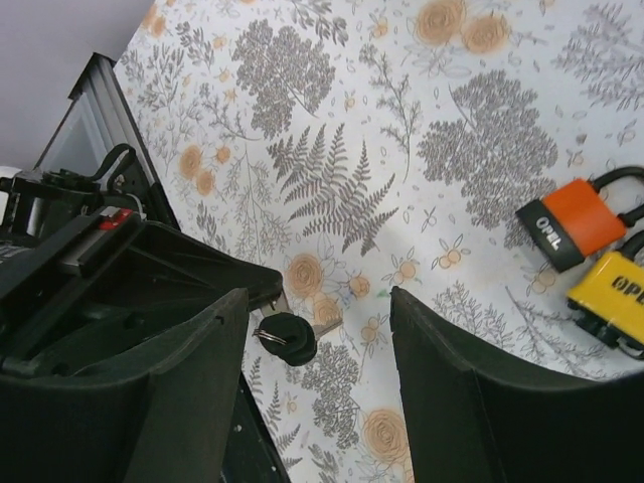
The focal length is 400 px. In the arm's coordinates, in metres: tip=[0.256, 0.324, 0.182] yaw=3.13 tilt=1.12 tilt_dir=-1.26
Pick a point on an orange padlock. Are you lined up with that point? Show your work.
Orange padlock: pixel (569, 223)
Where the gripper would land if it went straight down: (447, 302)
Error right in the picture ≈ 0.079 m
Error up in the picture ≈ 0.044 m
Picture right, in the arm's axes = (cos(yaw), sin(yaw)) = (cos(3.13), sin(3.13)) = (-1.000, 0.012)
Picture up, in the arm's axes = (-sin(yaw), cos(yaw)) = (-0.012, -1.000)
Move = error right × picture right + error up × picture up = 0.079 × (-1.000, 0.012) + 0.044 × (-0.012, -1.000) = (-0.080, -0.043) m
Target = tip + move = (0.256, 0.324) + (-0.080, -0.043) = (0.176, 0.281) m
Distance to move = √((-0.080)² + (-0.043)²) = 0.091 m
Lined up (within 0.02 m)? 0.091 ≥ 0.02, so no
